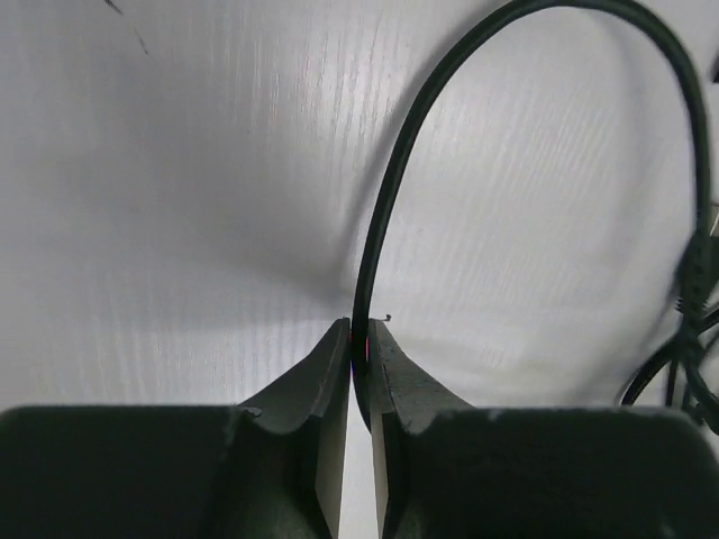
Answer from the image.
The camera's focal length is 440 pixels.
I want the one farther from the camera, the point at <106, 317> or the point at <473, 279>.
the point at <473, 279>
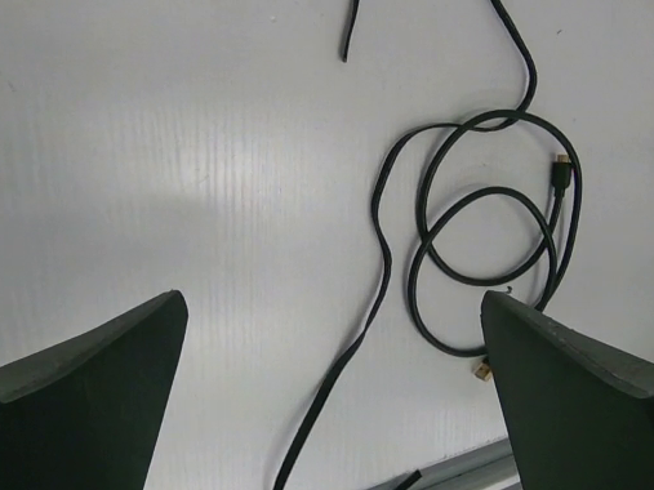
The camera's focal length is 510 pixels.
I want the one farther from the camera, the point at <263, 257> or the point at <52, 357>.
the point at <263, 257>
